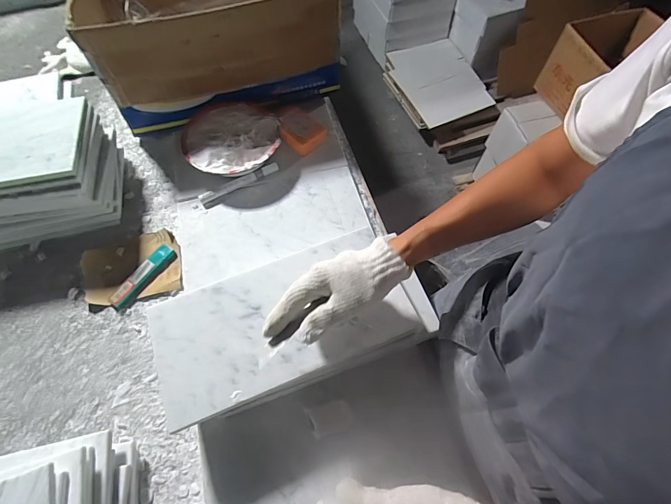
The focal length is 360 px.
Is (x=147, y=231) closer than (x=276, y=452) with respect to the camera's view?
No

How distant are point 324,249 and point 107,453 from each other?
340 millimetres

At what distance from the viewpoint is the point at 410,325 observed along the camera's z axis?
440 millimetres

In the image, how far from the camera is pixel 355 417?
46.1 centimetres

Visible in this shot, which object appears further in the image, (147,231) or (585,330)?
(147,231)

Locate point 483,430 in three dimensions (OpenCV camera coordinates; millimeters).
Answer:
(143, 172, 349)

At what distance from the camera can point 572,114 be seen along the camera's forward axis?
309 mm

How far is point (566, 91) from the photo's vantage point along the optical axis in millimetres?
1138

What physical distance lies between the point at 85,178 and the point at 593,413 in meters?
0.62

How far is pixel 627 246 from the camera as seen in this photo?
6.80 inches

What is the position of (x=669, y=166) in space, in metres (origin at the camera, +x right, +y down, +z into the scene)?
(0.157, -0.040, 0.170)

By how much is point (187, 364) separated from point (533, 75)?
1925mm

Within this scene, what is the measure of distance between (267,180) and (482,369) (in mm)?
457

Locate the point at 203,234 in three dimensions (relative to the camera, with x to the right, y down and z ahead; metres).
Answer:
(-0.216, -0.029, 0.590)

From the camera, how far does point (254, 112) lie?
0.65 m

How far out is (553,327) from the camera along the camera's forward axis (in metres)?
0.21

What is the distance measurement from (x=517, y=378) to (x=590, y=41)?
1.30 m

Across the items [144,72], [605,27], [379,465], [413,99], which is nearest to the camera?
[379,465]

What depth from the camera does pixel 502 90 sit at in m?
1.71

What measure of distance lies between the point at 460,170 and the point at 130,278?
147.0 cm

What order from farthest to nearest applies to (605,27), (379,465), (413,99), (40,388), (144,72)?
(413,99) > (605,27) > (144,72) > (40,388) > (379,465)

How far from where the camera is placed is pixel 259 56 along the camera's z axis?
60.8 centimetres
